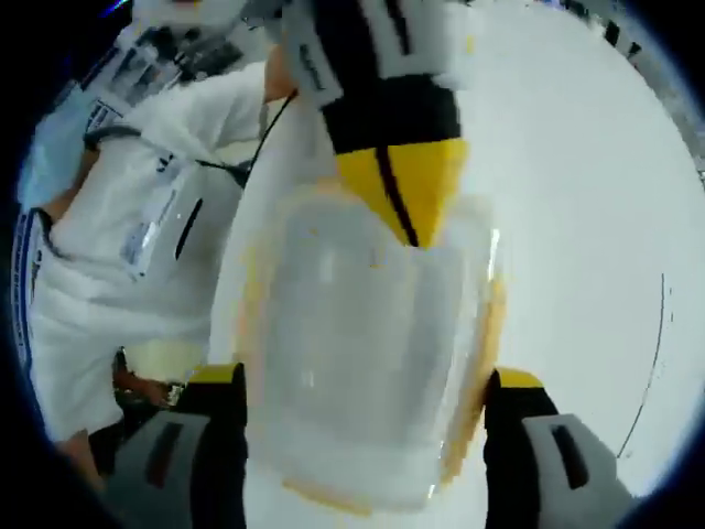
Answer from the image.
<question>Can you tell how far the spot at 391,366 is from the camera (meters)? Tell me briefly.</question>
<answer>0.178 m.</answer>
<question>quick q: the spot at 473,186 farther from cam than the spot at 483,392?</question>
<answer>yes</answer>
<question>Which is the more faraway one, the spot at 389,405 or the spot at 490,358? Answer in a sentence.</question>
<answer>The spot at 389,405 is deeper.</answer>
<question>Along the viewing direction, how far away is the spot at 541,270 (meters)? Tell me briefly.</question>
<answer>About 0.160 m.</answer>
<question>Checking: how far is the spot at 538,353 from my camera right now (meters)? Answer in a sentence.</question>
<answer>It's roughly 0.150 m from the lens.</answer>
<question>Straight-line distance, the spot at 538,353 to the spot at 541,270 (meters)? Tell me briefly.</question>
<answer>About 0.073 m, straight-line.</answer>
<question>how far is the spot at 483,392 from the spot at 490,358 in real life
Measure in meters. Tell me briefly.</question>
<answer>Roughly 0.019 m.</answer>
